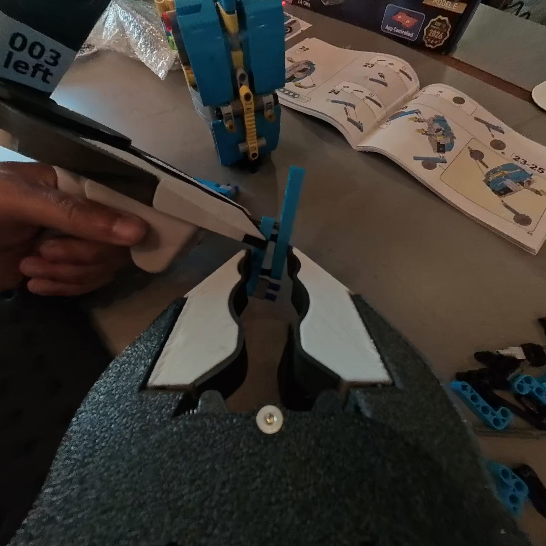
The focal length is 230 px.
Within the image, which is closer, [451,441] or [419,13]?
[451,441]

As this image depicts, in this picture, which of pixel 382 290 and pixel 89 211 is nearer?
pixel 89 211

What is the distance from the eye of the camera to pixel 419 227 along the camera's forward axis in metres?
0.208

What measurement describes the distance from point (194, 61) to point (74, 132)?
88mm

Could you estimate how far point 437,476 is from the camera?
0.043 m

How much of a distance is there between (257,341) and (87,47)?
45.7 centimetres

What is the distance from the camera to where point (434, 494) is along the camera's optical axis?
0.041 m

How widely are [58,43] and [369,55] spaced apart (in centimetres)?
31.6

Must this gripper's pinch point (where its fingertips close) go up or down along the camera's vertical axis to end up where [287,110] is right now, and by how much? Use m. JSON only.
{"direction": "up", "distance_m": 0.179}

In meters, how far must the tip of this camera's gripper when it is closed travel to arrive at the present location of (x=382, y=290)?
0.101

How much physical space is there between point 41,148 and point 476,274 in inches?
11.25

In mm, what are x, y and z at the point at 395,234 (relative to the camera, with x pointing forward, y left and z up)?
(206, -110, 34)

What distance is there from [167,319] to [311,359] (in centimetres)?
5.3

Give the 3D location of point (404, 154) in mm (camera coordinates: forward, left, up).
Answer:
(224, -128, 116)

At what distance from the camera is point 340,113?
9.57 inches

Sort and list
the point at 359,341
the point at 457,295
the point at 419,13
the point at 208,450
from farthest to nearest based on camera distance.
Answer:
1. the point at 419,13
2. the point at 457,295
3. the point at 359,341
4. the point at 208,450

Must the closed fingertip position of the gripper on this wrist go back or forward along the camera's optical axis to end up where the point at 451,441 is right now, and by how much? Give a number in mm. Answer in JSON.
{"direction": "back", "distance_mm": 101}

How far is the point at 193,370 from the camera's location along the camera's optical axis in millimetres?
66

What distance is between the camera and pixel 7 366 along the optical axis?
0.491ft

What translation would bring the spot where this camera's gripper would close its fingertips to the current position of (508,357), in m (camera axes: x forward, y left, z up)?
(0.005, -0.163, -0.073)

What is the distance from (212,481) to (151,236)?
12.4 cm

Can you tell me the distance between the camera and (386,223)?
0.210 meters

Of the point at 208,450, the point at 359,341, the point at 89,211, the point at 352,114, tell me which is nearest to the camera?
the point at 208,450

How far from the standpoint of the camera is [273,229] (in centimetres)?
15.6

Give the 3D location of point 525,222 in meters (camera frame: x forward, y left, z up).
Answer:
(0.203, -0.224, 0.045)

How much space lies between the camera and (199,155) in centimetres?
24.9

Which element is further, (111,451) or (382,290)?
(382,290)
